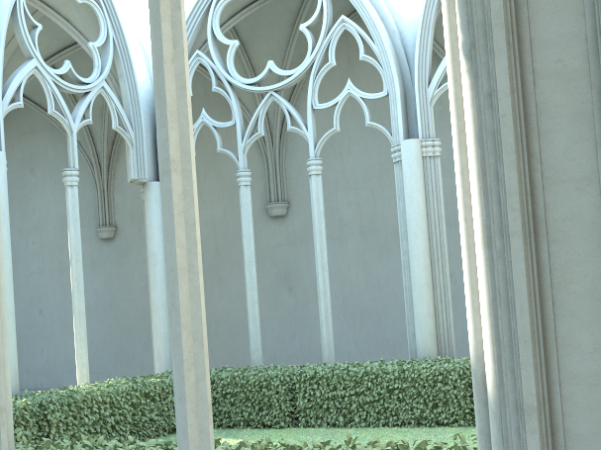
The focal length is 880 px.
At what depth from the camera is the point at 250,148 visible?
62.6 ft

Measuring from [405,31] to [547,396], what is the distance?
1074cm

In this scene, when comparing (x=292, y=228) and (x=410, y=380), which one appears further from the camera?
(x=292, y=228)

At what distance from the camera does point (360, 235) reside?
17754mm

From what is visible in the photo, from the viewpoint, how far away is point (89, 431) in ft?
37.2

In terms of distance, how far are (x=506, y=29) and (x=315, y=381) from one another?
929cm

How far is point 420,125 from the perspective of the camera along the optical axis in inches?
501

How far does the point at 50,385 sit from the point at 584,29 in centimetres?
1991

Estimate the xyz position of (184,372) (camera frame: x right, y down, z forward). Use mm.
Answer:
(-573, 731, 4319)

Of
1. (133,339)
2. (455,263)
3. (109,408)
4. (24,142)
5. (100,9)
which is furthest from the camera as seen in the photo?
(24,142)

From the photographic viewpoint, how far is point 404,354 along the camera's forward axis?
1717cm

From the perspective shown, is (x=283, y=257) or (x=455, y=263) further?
(x=283, y=257)

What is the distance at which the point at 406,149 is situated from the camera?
41.4ft

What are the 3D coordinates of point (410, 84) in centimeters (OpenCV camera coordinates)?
(163, -207, 1311)

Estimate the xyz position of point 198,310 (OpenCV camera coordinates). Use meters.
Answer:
(-0.51, 0.43, 4.38)

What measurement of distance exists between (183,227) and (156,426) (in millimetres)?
8816

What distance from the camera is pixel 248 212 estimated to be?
14138 mm

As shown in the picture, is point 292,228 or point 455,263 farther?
point 292,228

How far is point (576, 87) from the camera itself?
11.0ft

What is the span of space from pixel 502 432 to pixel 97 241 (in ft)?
60.0

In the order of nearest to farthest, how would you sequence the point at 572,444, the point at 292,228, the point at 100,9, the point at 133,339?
the point at 572,444 < the point at 100,9 < the point at 292,228 < the point at 133,339

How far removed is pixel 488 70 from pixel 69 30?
12.3 meters

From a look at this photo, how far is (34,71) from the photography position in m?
12.5
